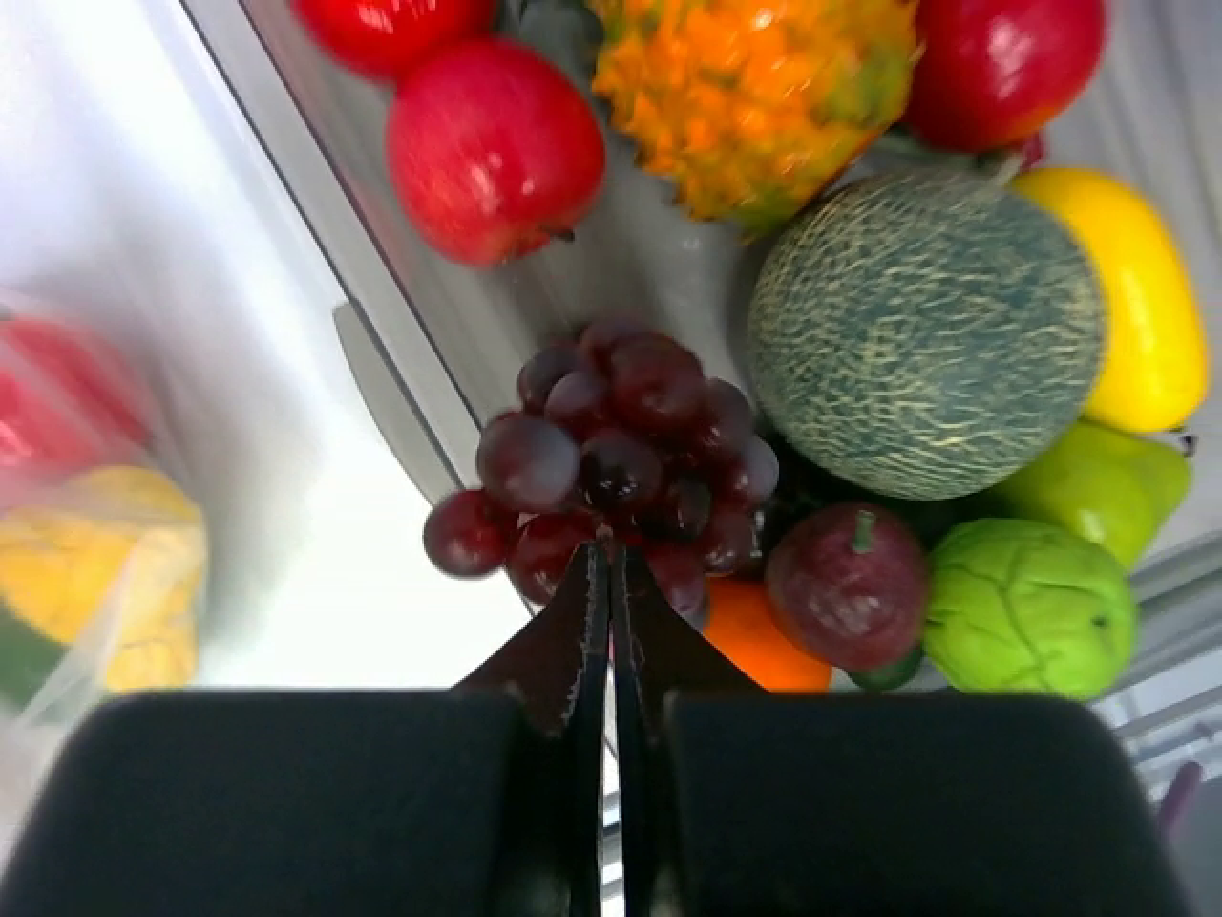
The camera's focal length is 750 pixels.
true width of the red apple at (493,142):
7.4 cm.
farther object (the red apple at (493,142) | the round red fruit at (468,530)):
The red apple.
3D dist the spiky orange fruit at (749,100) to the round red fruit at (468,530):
16.2 cm.
